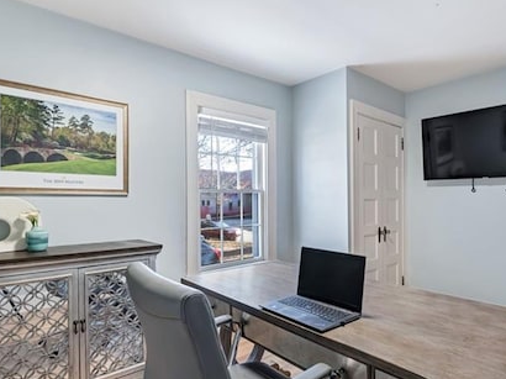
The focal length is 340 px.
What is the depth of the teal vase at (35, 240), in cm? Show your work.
Edge pixels: (36, 226), (36, 252)
True size ≈ 15.0 cm
Size in the image = 252 - 226 = 26 px
Depth = focal length · true size / size in the image = 340 · 15.0 / 26 = 196.2 cm
